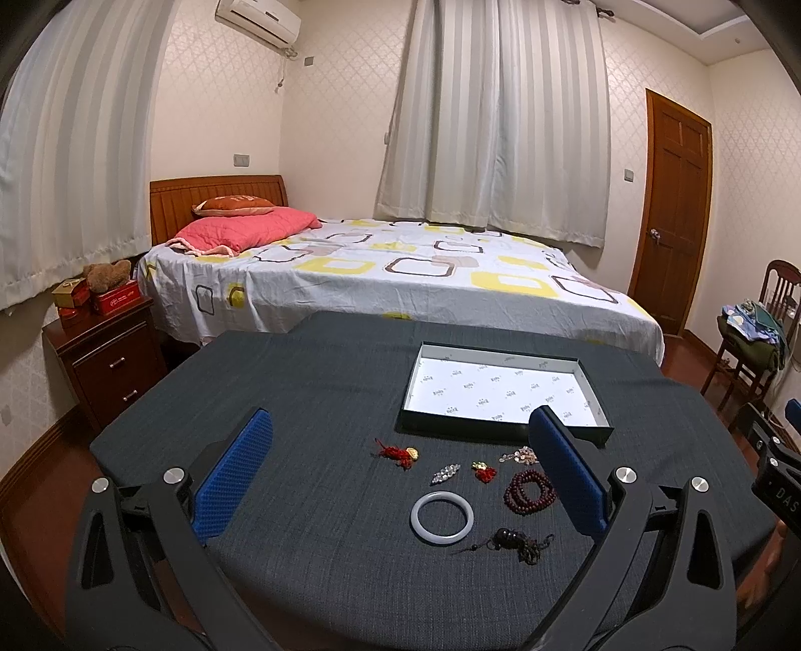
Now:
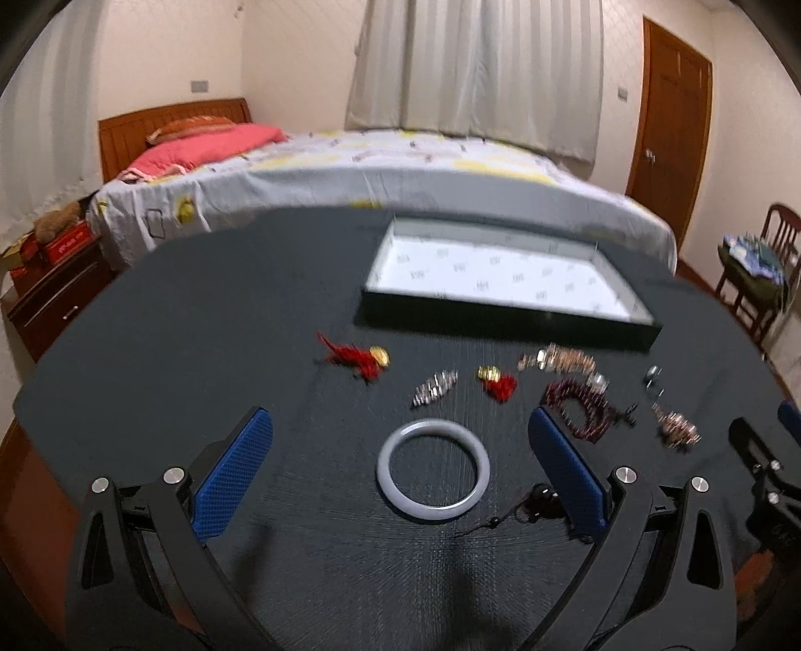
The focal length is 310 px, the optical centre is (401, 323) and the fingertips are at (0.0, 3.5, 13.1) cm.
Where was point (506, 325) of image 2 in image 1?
[495, 433]
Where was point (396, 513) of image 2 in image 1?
[420, 540]
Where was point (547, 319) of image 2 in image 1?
[524, 430]
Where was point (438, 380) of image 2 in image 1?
[448, 469]
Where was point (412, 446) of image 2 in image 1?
[430, 506]
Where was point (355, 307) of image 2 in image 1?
[395, 417]
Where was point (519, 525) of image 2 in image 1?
[489, 550]
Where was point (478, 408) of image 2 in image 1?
[471, 486]
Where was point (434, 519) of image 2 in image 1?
[441, 543]
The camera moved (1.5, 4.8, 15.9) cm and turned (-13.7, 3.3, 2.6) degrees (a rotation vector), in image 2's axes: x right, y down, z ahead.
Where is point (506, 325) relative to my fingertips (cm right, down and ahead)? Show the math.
In image 1: (495, 433)
Lens distortion: too large to triangulate
Estimated depth ≈ 27.8 cm
Right of the camera ≈ 9.8 cm
Down from the camera ≈ 0.2 cm
Offset = (right, down, depth) − fingertips = (9.8, 0.2, 27.8) − (0.0, 3.5, 13.1) = (9.8, -3.3, 14.7) cm
Between the fingers? no
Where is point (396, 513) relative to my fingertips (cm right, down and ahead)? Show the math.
In image 1: (420, 540)
Lens distortion: too large to triangulate
Estimated depth ≈ 15.5 cm
Right of the camera ≈ -0.3 cm
Down from the camera ≈ 11.0 cm
Offset = (right, down, depth) − fingertips = (-0.3, 11.0, 15.5) − (0.0, 3.5, 13.1) = (-0.3, 7.5, 2.4) cm
Between the fingers? no
